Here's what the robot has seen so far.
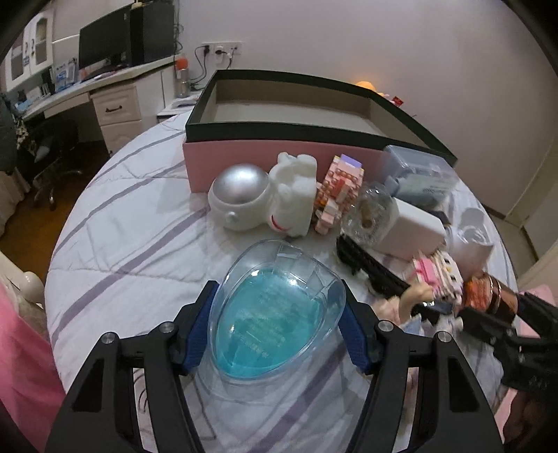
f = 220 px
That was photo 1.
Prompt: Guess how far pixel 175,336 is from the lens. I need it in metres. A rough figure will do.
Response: about 0.07 m

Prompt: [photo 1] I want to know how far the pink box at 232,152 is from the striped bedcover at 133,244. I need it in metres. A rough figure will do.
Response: about 0.09 m

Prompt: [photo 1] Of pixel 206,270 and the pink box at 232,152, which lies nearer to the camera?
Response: pixel 206,270

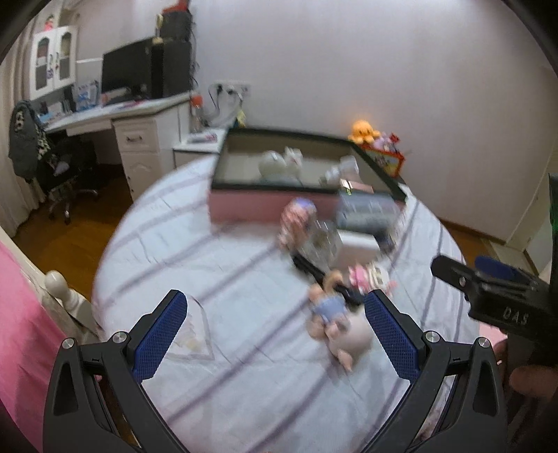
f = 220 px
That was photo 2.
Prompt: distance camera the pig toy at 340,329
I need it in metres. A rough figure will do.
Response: about 0.15 m

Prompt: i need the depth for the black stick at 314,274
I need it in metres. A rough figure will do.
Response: about 0.22 m

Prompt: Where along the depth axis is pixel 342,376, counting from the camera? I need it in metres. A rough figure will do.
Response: about 0.14 m

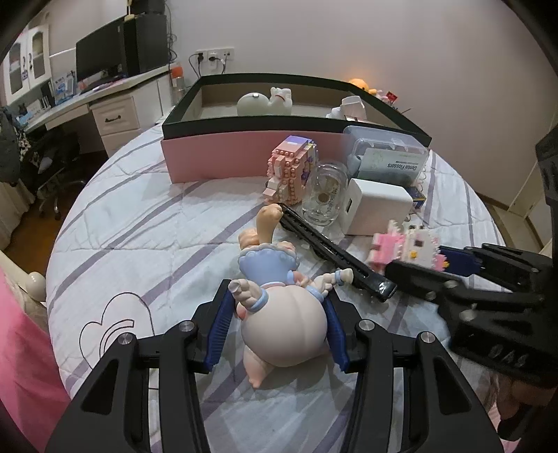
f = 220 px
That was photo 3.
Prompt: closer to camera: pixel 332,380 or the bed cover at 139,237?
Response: pixel 332,380

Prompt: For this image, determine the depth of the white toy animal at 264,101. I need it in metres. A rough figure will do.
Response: about 0.22 m

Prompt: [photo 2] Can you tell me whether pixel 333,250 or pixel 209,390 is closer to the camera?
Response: pixel 209,390

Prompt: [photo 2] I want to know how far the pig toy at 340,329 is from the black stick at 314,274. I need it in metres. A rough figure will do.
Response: about 0.07 m

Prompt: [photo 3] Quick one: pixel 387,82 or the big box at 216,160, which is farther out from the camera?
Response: pixel 387,82

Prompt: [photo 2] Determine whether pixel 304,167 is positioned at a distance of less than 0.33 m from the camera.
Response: nope

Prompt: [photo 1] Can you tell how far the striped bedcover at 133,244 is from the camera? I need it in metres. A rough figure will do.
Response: about 0.12 m

